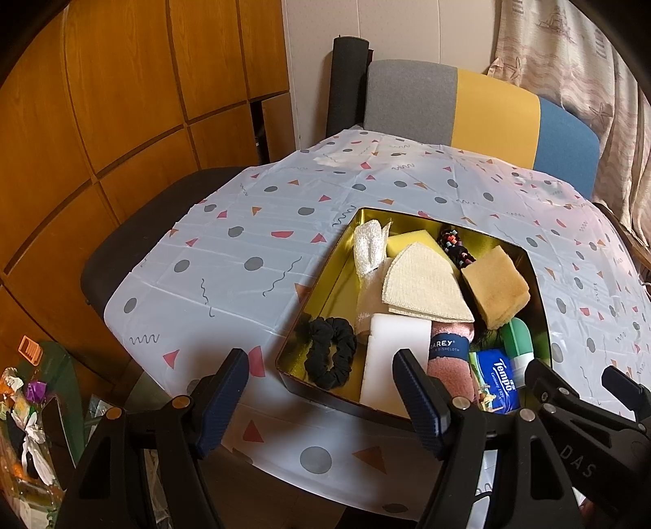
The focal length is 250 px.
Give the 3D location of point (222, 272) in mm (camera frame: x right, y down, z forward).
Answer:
(-151, -18, 368)

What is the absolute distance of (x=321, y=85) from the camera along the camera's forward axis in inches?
41.97

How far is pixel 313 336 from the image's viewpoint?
0.251 metres

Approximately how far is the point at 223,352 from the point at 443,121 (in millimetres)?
1078

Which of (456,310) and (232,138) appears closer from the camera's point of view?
(456,310)

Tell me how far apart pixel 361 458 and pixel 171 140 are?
0.957 meters

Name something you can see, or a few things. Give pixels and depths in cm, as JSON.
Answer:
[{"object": "gold tin tray", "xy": [325, 280], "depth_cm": 29.6}, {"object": "blue Tempo tissue pack", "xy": [496, 380], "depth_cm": 19.0}, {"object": "beige cloth", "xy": [422, 285], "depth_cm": 23.5}, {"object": "black scrunchie", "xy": [330, 358], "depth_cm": 25.4}, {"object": "white block", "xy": [388, 339], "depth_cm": 21.8}, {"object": "tan sponge", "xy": [494, 285], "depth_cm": 20.7}]

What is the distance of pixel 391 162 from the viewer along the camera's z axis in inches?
23.01

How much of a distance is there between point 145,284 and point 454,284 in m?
0.468

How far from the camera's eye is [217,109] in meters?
0.756

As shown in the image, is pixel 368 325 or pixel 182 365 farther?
pixel 182 365

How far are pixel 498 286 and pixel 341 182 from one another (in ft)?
1.393

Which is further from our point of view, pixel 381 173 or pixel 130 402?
pixel 130 402

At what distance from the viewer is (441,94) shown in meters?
0.701

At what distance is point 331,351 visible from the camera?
25.7cm

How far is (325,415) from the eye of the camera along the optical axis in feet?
0.726

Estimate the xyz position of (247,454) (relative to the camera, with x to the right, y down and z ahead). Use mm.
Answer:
(-72, 169, 199)

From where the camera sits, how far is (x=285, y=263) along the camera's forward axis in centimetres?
37.2
